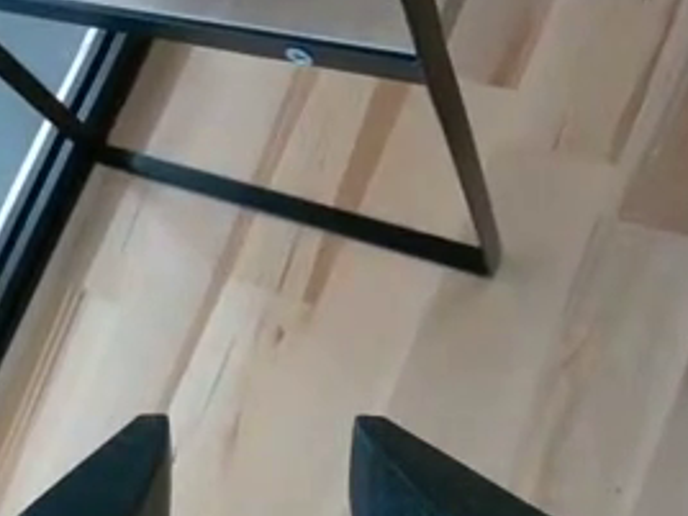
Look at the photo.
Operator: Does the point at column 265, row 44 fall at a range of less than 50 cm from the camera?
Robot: Yes
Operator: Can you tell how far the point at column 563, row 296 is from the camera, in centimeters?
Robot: Approx. 32.8 cm
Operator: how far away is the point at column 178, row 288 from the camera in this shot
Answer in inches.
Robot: Approx. 14.7 in
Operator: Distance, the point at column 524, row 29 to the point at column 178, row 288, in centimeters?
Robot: Approx. 18.5 cm
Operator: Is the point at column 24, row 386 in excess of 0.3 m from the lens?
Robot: Yes
